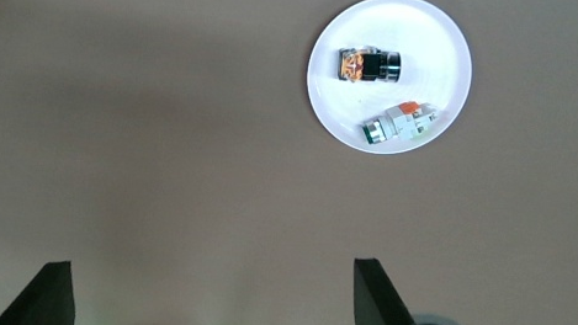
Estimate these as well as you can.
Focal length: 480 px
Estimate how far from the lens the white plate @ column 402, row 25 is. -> 539 mm
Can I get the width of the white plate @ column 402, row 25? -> 185 mm
